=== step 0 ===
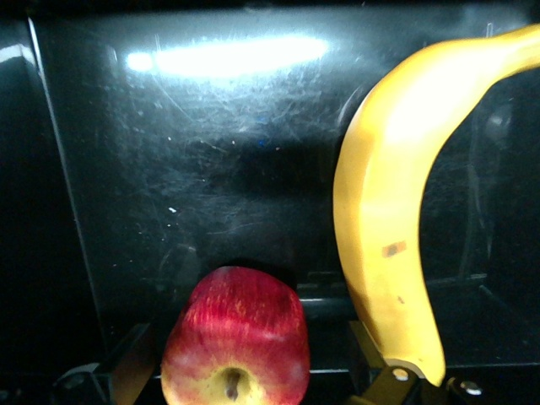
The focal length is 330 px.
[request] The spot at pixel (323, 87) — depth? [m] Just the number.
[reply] 0.160
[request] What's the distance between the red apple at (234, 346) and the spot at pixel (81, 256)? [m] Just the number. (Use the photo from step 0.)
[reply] 0.110
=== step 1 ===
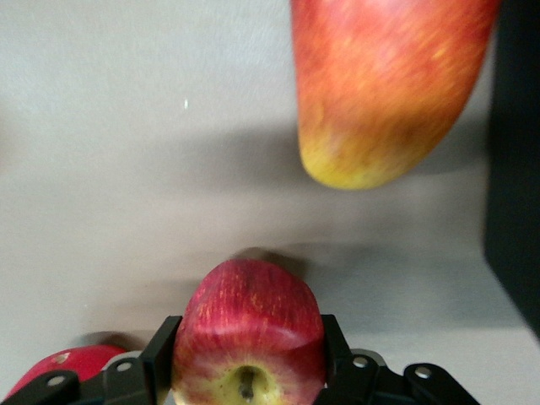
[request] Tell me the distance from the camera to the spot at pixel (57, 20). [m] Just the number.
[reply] 0.149
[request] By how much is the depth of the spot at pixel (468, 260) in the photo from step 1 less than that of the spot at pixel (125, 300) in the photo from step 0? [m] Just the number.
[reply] 0.033
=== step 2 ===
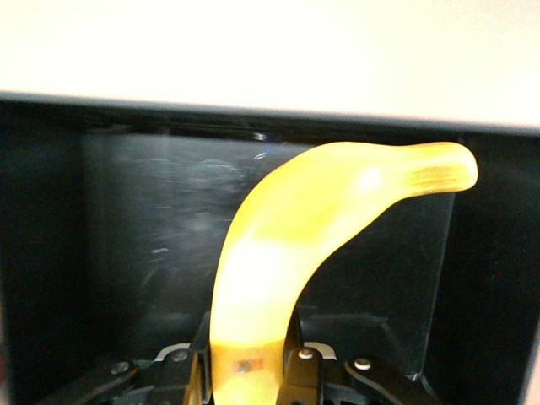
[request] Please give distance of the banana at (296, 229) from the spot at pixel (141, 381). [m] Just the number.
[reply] 0.074
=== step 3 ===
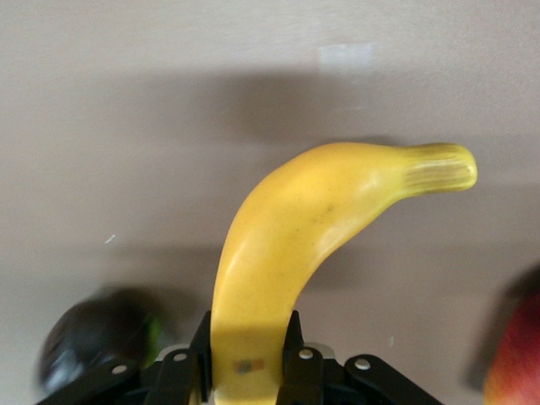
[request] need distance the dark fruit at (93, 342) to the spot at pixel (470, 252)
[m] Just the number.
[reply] 0.214
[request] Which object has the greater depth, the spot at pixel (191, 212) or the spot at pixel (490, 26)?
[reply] spot at pixel (191, 212)
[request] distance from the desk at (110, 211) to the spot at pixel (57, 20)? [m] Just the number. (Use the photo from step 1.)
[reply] 0.094
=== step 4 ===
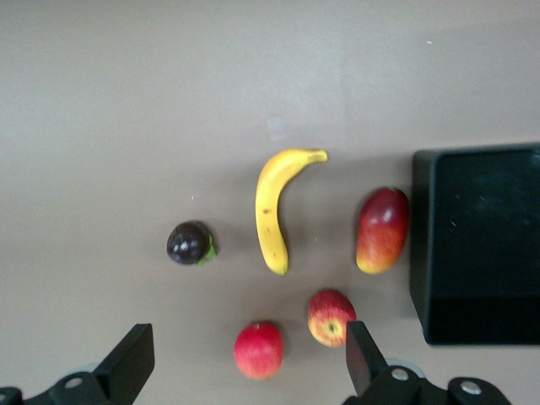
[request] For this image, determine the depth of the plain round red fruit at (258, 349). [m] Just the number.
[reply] 0.475
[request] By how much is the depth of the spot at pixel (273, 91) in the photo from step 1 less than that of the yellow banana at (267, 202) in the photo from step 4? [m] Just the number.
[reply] 0.290
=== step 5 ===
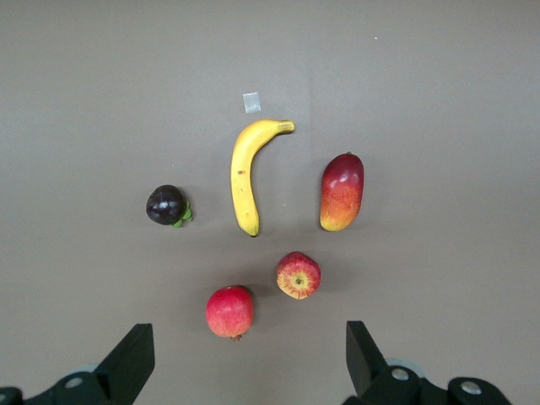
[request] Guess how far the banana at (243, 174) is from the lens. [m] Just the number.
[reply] 0.496
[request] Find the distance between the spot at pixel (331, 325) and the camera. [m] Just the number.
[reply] 0.568
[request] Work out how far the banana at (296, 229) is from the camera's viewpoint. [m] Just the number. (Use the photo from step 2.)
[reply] 0.109
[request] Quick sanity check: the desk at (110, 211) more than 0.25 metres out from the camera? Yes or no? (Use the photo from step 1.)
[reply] No
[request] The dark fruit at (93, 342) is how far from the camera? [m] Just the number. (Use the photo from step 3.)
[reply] 0.175
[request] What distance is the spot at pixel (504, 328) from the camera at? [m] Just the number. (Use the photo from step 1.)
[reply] 0.173
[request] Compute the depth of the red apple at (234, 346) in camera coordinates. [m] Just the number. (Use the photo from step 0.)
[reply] 0.134
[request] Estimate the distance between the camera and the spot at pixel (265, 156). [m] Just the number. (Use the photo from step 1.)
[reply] 0.159
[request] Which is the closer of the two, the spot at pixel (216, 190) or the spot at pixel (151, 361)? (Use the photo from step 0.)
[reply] spot at pixel (151, 361)
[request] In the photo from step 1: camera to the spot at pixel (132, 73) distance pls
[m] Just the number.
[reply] 0.153
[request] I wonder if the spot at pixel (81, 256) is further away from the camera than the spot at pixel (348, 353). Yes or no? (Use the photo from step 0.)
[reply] Yes
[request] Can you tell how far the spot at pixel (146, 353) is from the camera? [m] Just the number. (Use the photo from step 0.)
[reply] 0.142
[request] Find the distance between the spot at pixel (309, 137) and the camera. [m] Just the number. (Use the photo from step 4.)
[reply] 0.444
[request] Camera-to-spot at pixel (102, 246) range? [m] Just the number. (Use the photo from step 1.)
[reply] 0.192
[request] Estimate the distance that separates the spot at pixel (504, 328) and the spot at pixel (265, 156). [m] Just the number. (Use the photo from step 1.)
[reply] 0.155
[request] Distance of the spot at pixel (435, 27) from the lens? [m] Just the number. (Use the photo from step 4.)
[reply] 0.393
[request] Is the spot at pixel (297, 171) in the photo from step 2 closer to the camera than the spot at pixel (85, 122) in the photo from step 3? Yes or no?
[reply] Yes
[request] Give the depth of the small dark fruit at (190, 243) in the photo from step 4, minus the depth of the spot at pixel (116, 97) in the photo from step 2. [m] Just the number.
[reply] 0.197
